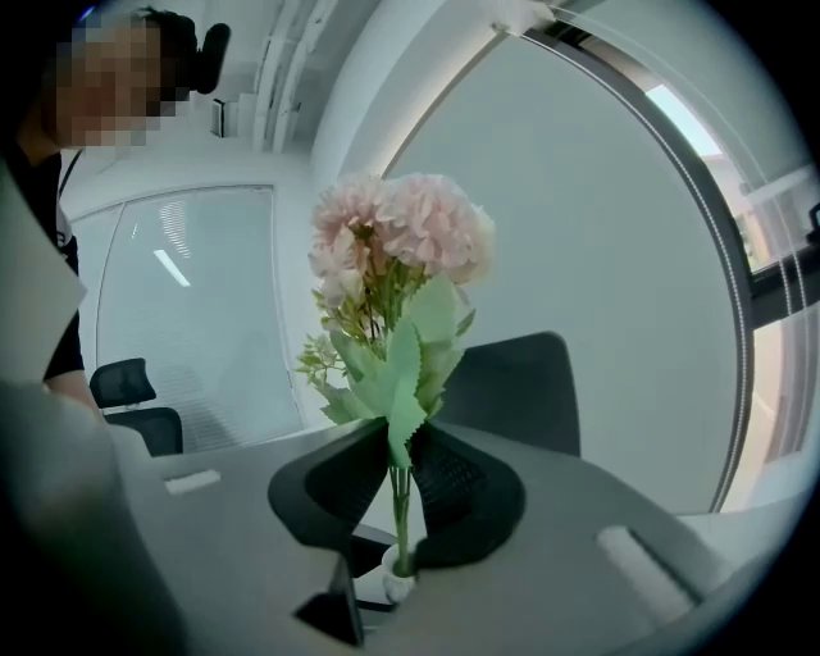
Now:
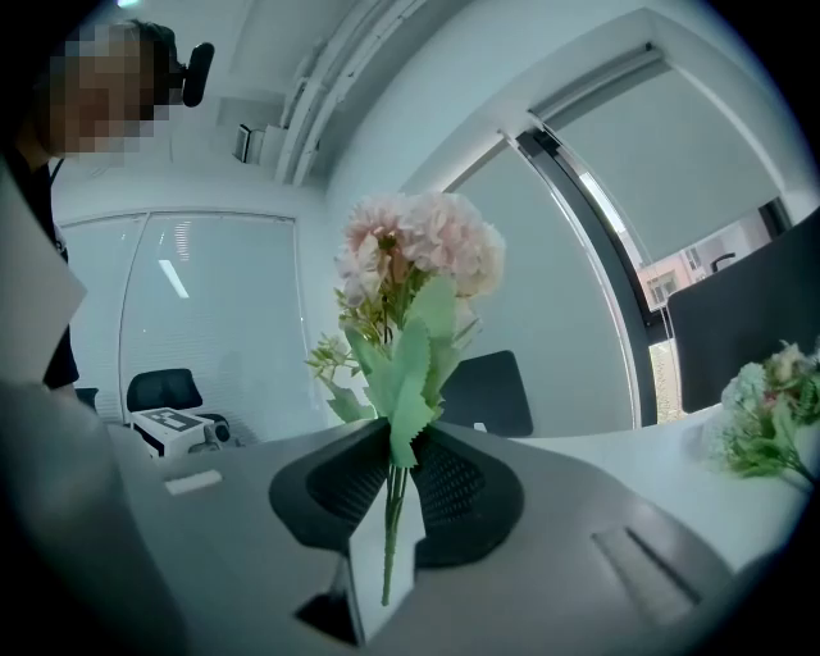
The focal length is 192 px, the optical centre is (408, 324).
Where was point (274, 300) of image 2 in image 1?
[247, 277]
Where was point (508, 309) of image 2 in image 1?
[540, 255]
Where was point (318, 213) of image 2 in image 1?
[301, 178]
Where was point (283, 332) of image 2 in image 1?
[256, 312]
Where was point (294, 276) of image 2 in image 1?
[269, 248]
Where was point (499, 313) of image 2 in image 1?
[524, 264]
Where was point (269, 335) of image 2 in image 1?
[240, 316]
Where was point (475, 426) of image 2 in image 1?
hidden
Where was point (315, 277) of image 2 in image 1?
[294, 247]
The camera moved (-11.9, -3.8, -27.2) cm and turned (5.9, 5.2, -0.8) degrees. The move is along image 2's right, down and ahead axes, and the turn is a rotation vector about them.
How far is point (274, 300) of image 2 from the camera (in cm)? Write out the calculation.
Match in image 1: (247, 277)
Lens distortion: too large to triangulate
Depth by eye ≈ 109.5 cm
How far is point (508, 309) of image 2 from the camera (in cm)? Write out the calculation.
Match in image 1: (540, 255)
Lens distortion: too large to triangulate
Depth by eye ≈ 60.3 cm
